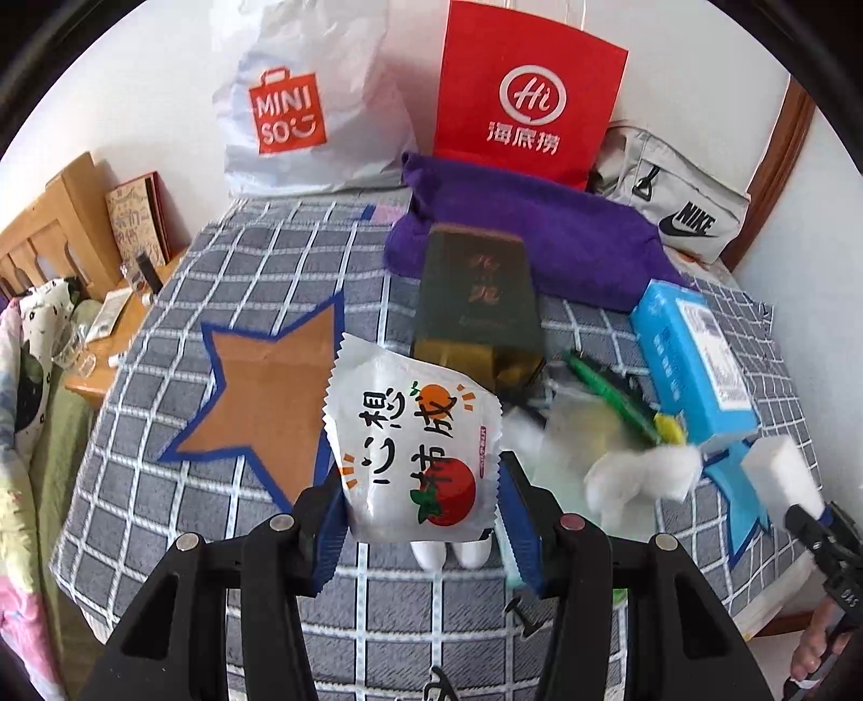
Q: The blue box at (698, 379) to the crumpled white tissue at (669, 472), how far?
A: roughly 0.112m
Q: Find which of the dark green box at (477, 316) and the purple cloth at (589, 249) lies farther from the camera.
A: The more distant is the purple cloth.
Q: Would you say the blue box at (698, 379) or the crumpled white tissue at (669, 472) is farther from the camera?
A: The blue box, it's more distant.
